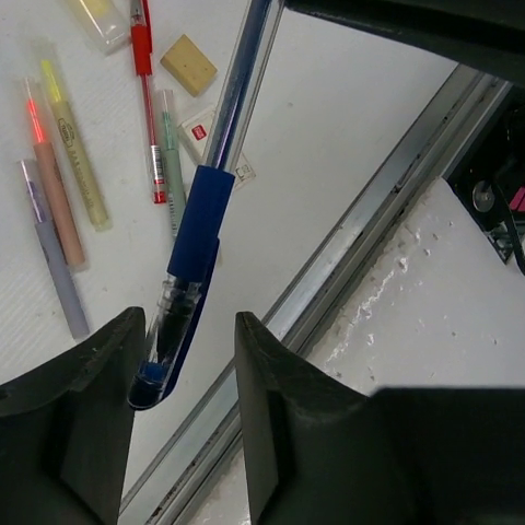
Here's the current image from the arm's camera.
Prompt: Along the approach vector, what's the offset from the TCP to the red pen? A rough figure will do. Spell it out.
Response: two hundred three millimetres

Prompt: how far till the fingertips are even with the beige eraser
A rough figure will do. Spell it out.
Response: one hundred ninety-seven millimetres

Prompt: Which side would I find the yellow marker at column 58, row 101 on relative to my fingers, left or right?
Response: left

